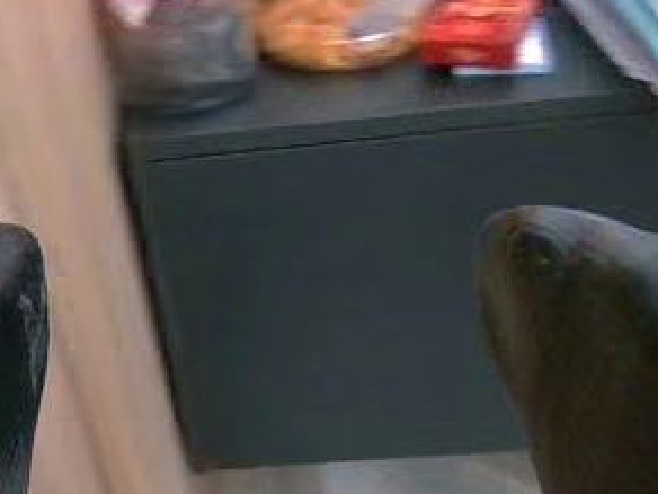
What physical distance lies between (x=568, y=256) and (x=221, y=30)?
527mm

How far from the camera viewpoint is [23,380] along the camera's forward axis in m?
0.082

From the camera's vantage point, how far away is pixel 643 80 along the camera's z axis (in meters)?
0.589

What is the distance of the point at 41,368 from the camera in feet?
0.300

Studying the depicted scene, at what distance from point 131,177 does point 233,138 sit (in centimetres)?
7.0

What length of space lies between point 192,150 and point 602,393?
1.702 ft

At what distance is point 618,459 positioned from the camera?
0.077 m

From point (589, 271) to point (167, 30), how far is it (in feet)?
1.697

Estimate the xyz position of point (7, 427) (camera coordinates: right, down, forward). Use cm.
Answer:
(-2.7, 1.5, 7.4)

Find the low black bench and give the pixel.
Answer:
[408,271]

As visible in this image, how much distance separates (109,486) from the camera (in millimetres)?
530

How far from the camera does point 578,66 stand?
61.7 centimetres

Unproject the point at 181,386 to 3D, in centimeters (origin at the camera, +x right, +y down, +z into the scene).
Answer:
(-11.4, 10.7, 68.9)

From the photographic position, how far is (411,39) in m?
0.644

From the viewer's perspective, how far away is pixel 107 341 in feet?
1.581
